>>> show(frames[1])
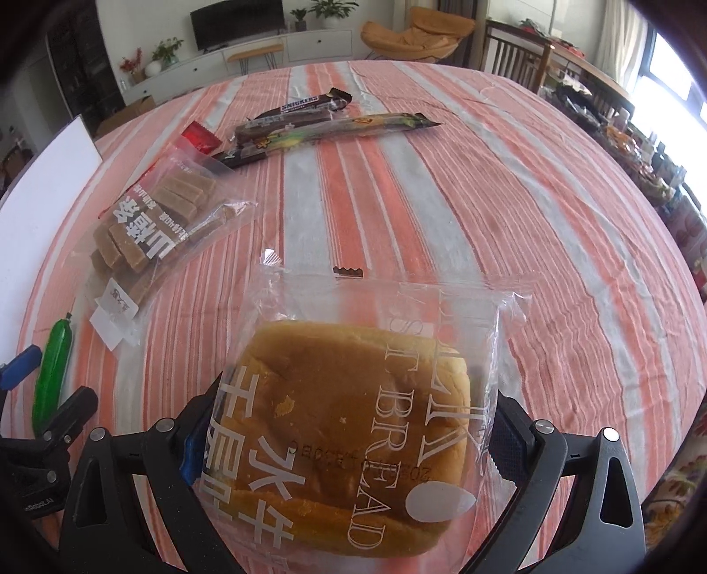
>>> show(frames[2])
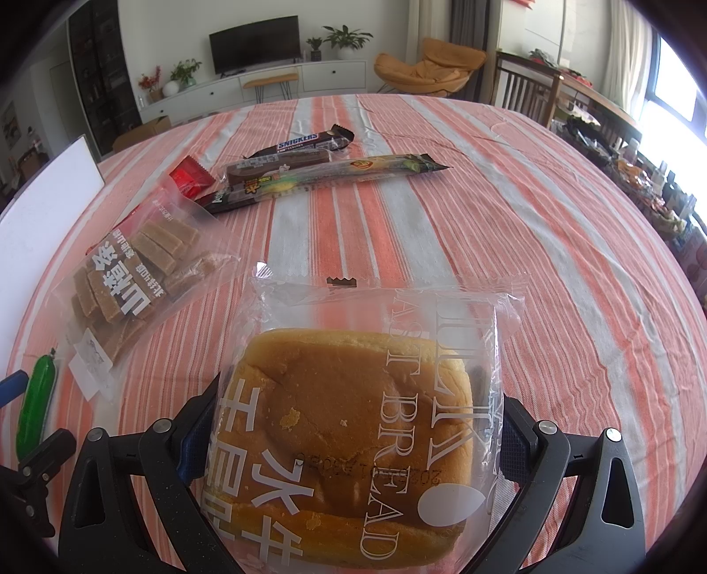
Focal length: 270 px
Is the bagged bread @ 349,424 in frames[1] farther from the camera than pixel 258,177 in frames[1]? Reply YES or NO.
NO
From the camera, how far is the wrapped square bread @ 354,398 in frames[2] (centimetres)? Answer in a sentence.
It's about 7.3 centimetres away.
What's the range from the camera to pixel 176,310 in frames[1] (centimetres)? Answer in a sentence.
It's roughly 13.2 centimetres from the lens.
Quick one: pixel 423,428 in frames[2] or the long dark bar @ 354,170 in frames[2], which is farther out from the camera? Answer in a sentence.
The long dark bar @ 354,170 in frames[2] sits farther back.
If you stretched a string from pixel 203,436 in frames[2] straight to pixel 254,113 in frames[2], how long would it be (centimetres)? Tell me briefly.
Somewhere around 47.3 centimetres.
